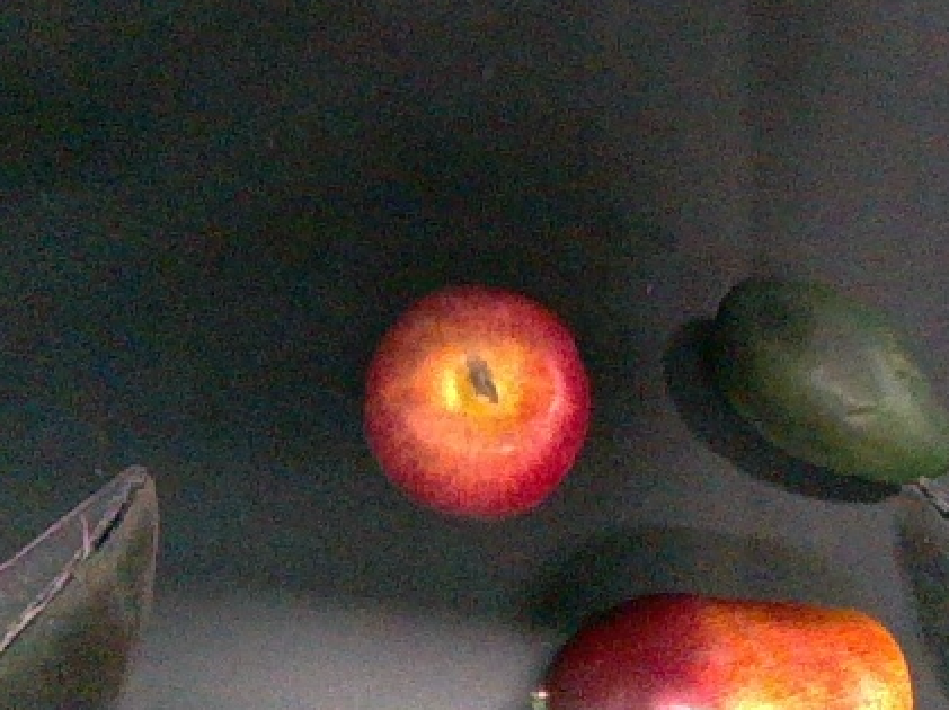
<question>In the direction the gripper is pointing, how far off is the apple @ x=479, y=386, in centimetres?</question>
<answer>13.5</answer>
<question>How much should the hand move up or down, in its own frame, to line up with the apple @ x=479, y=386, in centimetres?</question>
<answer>7.9 down</answer>
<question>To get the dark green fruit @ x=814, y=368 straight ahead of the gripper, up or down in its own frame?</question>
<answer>down</answer>
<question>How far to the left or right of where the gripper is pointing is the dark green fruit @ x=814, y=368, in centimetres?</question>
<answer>10.6 right</answer>
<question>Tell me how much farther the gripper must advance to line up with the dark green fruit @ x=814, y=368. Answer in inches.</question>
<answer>6.2</answer>
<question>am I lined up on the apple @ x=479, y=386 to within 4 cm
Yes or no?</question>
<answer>No.</answer>
